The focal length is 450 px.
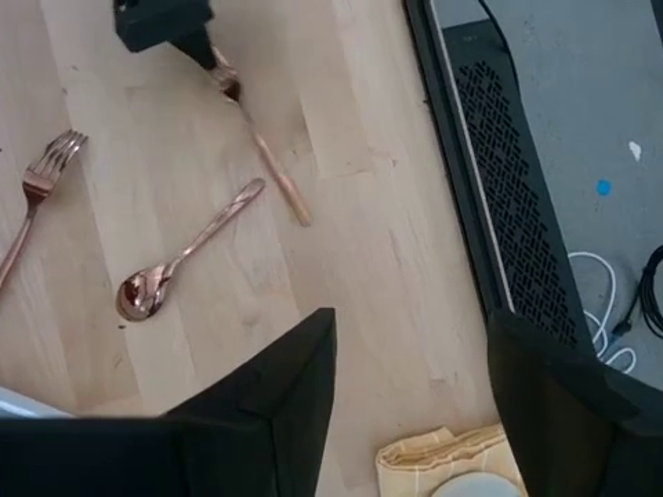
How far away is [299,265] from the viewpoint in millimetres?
391

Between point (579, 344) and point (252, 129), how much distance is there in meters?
0.610

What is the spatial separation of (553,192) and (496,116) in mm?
733

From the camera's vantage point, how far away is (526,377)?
0.262 feet

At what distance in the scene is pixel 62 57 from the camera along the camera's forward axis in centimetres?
38.7

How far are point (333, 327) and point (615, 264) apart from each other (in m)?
1.498

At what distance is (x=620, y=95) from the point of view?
1.356m

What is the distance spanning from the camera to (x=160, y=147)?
0.388m

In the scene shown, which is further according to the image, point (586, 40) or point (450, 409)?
point (586, 40)

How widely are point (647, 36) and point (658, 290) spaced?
82.8 centimetres

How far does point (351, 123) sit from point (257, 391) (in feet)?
1.183

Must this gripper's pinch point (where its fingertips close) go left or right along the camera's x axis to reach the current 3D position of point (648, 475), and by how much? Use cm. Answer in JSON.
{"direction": "right", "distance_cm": 1.8}

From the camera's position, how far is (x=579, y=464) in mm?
64

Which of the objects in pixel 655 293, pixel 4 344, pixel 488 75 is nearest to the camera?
pixel 4 344

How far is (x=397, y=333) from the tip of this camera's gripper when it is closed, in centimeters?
29.3

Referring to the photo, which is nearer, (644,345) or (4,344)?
(4,344)

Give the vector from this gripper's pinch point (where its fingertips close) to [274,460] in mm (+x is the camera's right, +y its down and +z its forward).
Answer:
(-27, 10, -46)

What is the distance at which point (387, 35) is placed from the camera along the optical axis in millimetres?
407

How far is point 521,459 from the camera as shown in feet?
0.271

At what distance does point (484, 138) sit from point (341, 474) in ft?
1.769

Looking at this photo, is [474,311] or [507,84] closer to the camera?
[474,311]

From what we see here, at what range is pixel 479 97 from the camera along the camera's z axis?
2.303 feet

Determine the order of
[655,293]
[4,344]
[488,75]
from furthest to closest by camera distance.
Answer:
[655,293]
[488,75]
[4,344]

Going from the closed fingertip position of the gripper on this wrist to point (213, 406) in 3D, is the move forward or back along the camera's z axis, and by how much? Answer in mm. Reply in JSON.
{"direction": "back", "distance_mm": 46}

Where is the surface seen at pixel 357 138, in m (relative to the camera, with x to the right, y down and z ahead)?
(0.023, -0.098, 0.400)

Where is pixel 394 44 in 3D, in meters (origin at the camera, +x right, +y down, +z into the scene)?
(0.058, -0.187, 0.407)

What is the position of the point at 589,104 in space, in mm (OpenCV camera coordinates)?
(810, -455, 1344)
